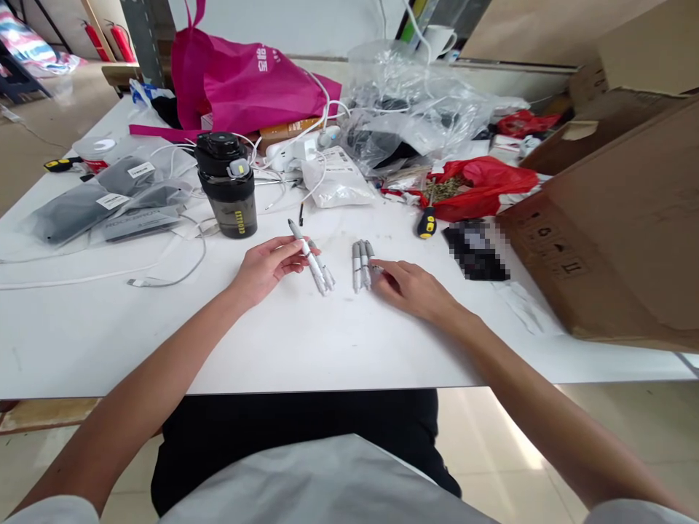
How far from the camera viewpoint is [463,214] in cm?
60.5

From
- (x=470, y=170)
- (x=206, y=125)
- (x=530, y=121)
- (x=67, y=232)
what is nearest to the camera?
(x=67, y=232)

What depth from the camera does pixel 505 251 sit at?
23.31 inches

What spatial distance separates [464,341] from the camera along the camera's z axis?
38.4 cm

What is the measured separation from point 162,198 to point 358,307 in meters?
0.462

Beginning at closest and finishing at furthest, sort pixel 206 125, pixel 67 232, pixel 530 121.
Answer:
pixel 67 232 → pixel 206 125 → pixel 530 121

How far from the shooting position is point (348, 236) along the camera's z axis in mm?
503

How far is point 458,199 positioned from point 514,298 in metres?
0.277

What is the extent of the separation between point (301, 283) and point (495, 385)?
1.077 feet

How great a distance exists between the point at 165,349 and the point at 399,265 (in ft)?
1.259

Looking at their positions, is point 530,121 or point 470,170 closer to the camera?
point 470,170

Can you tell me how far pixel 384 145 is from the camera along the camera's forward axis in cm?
57.4

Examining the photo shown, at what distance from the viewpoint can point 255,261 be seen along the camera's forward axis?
294 millimetres

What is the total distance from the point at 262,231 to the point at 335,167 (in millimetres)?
266

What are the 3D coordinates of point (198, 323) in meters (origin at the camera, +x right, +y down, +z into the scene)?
(-0.190, 0.104, 0.249)

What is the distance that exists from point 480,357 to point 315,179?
0.514 metres

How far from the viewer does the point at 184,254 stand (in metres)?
0.360

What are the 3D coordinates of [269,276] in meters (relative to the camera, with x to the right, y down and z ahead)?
(-0.108, 0.026, 0.294)

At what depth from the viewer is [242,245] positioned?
0.415 metres

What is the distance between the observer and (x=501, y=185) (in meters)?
0.548

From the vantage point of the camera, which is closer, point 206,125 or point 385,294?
point 385,294

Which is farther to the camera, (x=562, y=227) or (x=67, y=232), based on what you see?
(x=562, y=227)

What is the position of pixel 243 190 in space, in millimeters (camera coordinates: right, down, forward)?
(-161, -147, 324)
